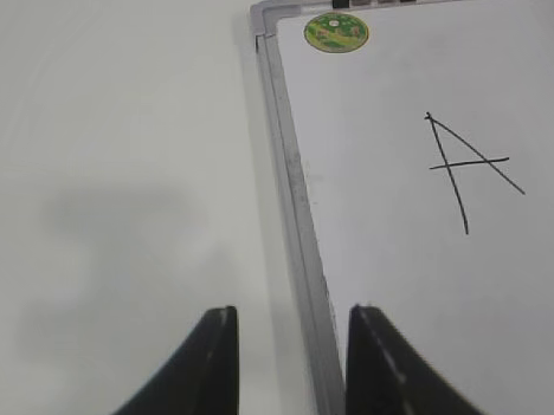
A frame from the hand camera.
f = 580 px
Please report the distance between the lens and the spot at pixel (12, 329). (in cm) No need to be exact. About 33 cm.
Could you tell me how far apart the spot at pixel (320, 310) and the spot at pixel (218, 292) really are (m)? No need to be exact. Close to 0.06 m.
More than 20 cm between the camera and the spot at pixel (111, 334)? yes
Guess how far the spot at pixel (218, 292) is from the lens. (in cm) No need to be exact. 34 cm, roughly.
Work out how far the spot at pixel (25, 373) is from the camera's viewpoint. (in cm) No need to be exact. Its depth is about 32 cm.
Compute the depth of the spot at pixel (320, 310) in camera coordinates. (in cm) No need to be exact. About 33 cm from the camera.
